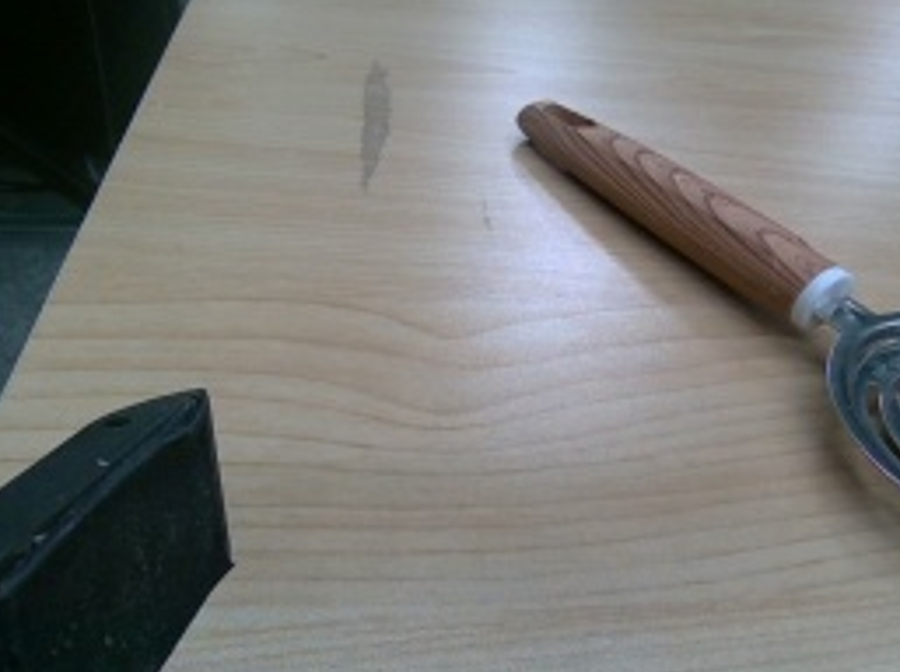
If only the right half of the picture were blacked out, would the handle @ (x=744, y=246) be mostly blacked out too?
yes
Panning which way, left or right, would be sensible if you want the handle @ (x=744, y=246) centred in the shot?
right
